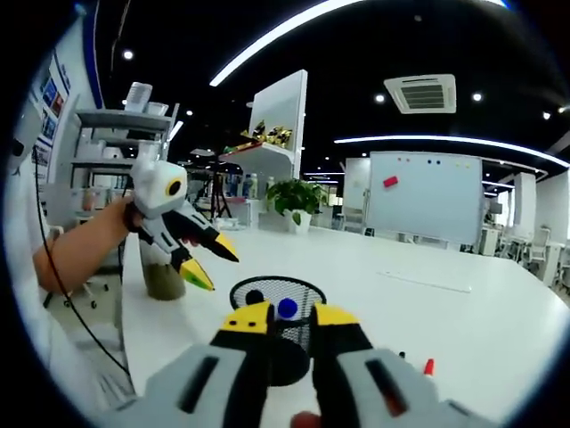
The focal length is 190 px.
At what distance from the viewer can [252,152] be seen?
1.265 m

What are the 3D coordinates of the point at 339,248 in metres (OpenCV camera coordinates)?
(0.192, 0.144, 0.762)

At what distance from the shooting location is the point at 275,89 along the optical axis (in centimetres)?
148.0

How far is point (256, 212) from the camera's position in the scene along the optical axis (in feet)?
3.839

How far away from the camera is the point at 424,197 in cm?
106.4

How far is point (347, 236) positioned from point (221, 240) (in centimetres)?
88.3

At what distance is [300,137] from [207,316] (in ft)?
4.514

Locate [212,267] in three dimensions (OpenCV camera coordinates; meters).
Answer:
(-0.211, 0.138, 0.439)

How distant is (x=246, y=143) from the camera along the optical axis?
120.4 centimetres

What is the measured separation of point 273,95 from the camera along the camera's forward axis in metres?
1.493

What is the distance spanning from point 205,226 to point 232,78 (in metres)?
3.225

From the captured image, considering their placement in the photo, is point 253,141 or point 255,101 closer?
point 253,141

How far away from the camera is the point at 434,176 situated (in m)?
1.005

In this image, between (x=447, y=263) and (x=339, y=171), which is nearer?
(x=447, y=263)

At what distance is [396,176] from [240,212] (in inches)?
44.31

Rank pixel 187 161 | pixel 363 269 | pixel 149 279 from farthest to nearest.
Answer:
pixel 187 161, pixel 363 269, pixel 149 279

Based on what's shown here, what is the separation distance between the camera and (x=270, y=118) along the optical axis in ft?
4.975

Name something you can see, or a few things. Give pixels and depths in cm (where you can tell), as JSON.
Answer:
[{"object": "red marker", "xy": [428, 366]}, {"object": "holder", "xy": [267, 294]}, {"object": "greenish cylinder", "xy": [165, 276], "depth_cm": 24.3}]
